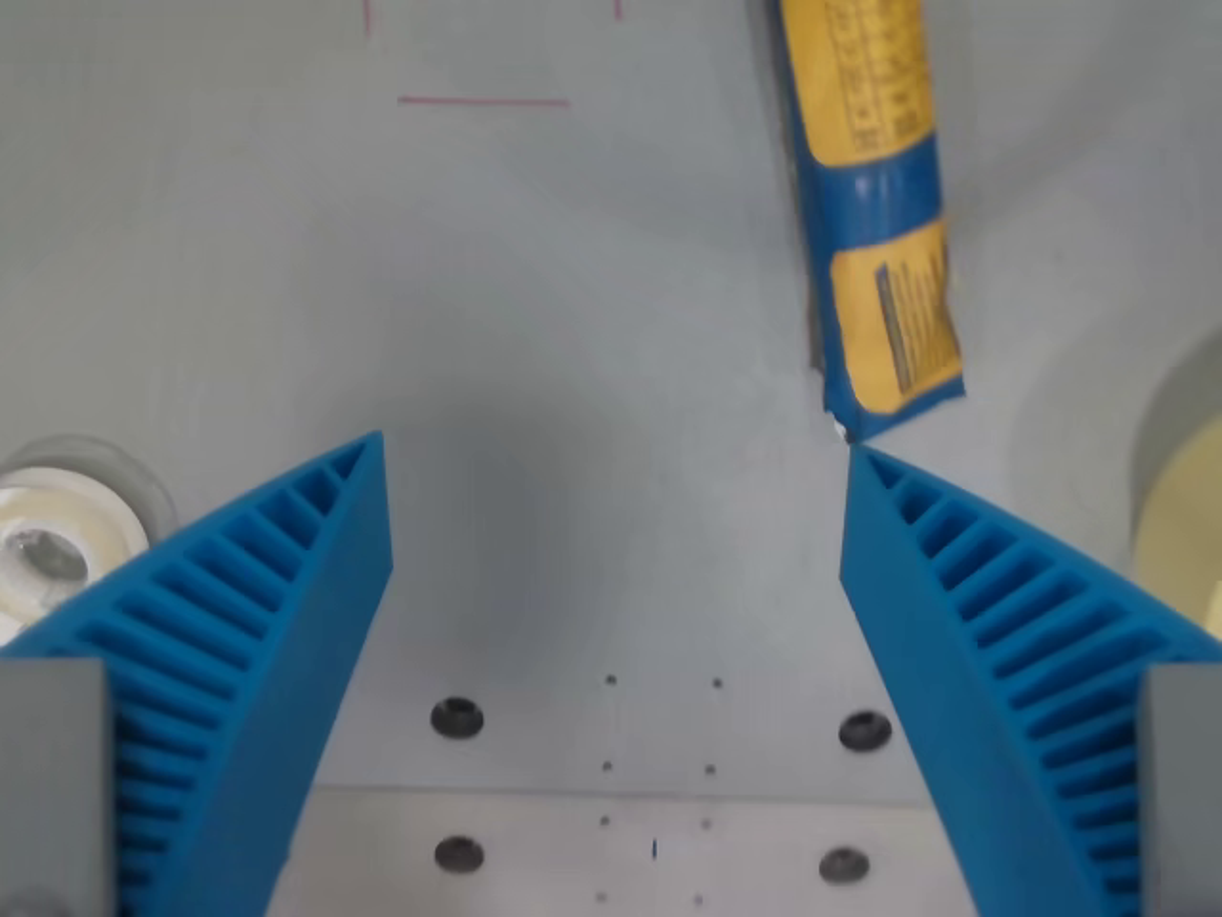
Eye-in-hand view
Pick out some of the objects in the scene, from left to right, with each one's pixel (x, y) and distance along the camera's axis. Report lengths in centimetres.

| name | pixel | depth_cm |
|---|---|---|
| white tape roll | [62, 532] | 35.3 |
| blue and yellow packet | [856, 86] | 27.8 |
| pale yellow round object | [1179, 533] | 34.2 |

